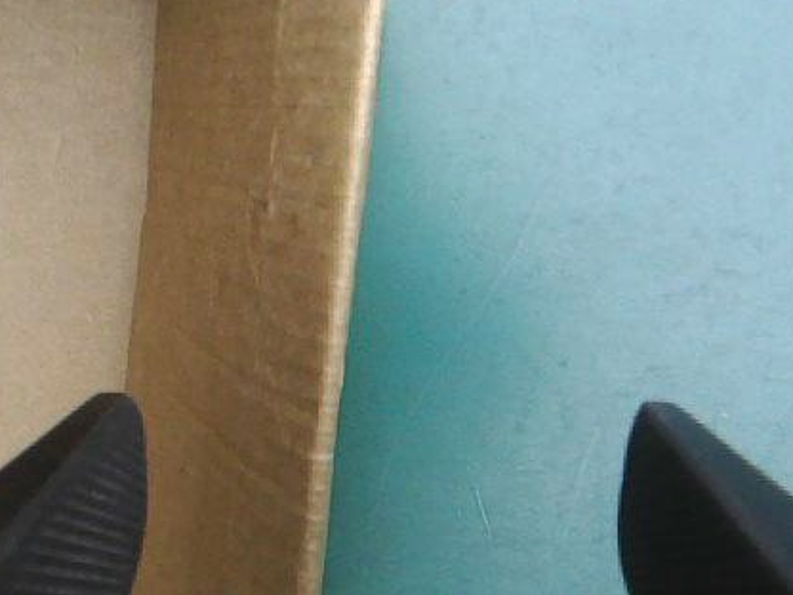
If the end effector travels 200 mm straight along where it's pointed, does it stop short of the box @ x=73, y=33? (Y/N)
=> N.
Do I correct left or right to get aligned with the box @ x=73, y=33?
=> I'd say left.
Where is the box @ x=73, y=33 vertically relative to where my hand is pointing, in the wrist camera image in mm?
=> Move 34 mm up.
